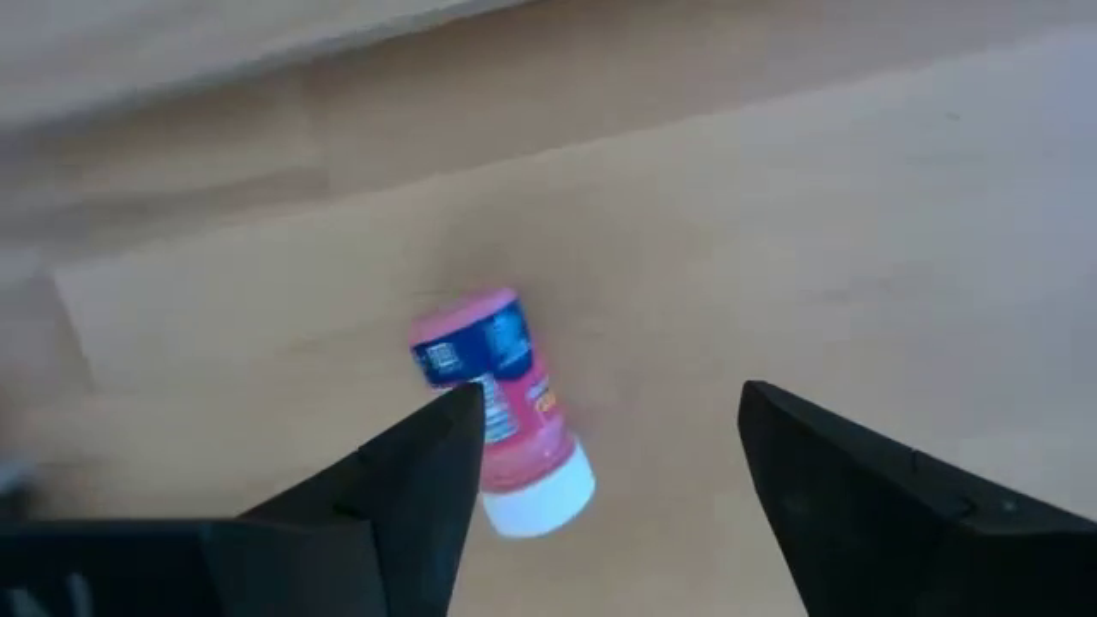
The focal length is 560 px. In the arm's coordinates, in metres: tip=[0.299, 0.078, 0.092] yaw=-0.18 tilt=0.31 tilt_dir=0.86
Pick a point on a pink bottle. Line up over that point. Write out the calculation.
Pink bottle: pixel (503, 408)
Spot straight below the gripper: (541, 345)
Gap right in the picture: about -0.015 m
Gap up in the picture: about -0.016 m
Picture right, in the arm's axes = (cos(yaw), sin(yaw)) = (cos(-0.18), sin(-0.18)) = (0.984, -0.179)
Picture up, in the arm's axes = (-sin(yaw), cos(yaw)) = (0.179, 0.984)
Move = gap right * picture right + gap up * picture up = -0.015 * (0.984, -0.179) + (-0.016) * (0.179, 0.984) = (-0.018, -0.013) m
New position = tip + move = (0.299, 0.078) + (-0.018, -0.013) = (0.281, 0.065) m
Distance to move = sqrt((-0.018)^2 + (-0.013)^2) = 0.022 m
Lined up to begin with (within 0.02 m)? 0.022 >= 0.02, so no
